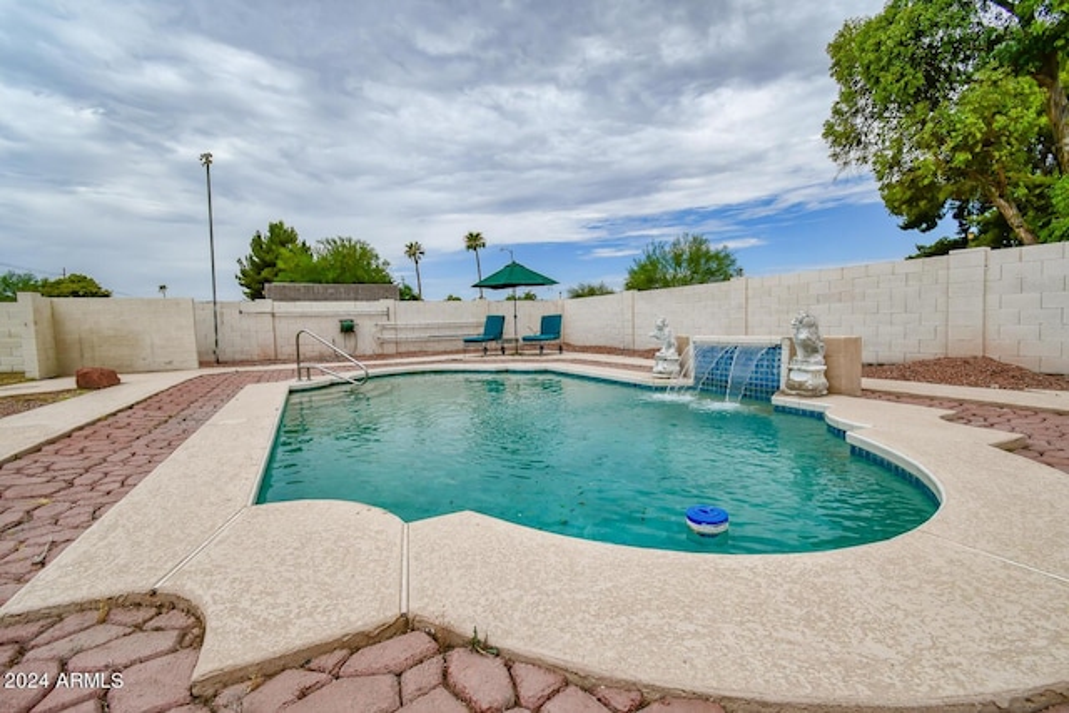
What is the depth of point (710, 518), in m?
2.422
